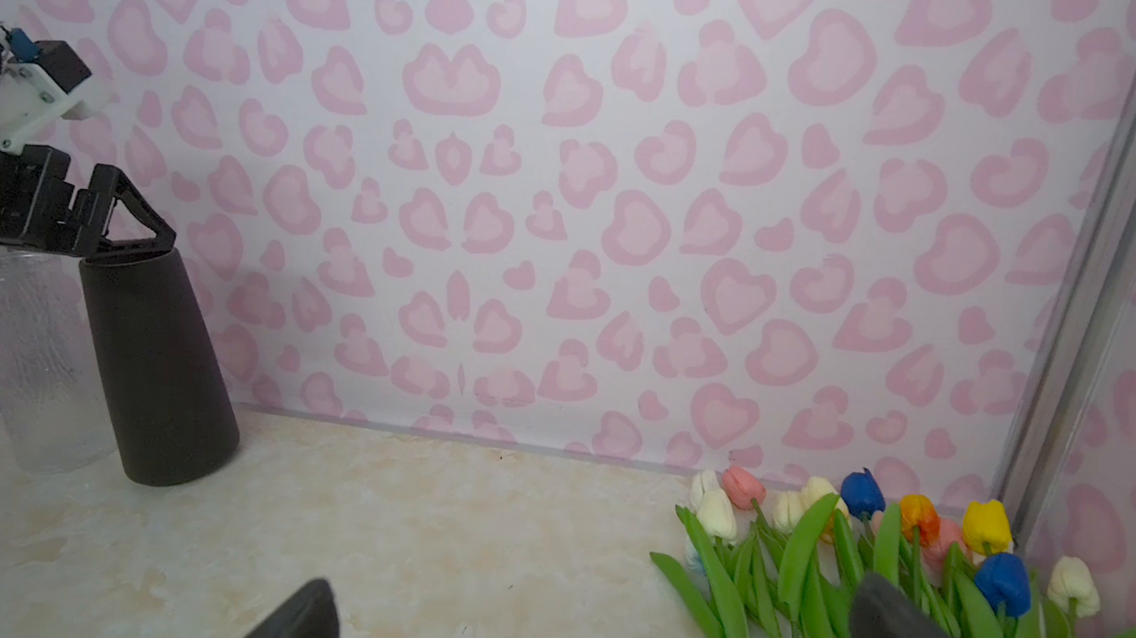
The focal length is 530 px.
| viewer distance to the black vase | 49.2cm |
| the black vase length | 21.6cm |
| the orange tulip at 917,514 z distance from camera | 43.9cm |
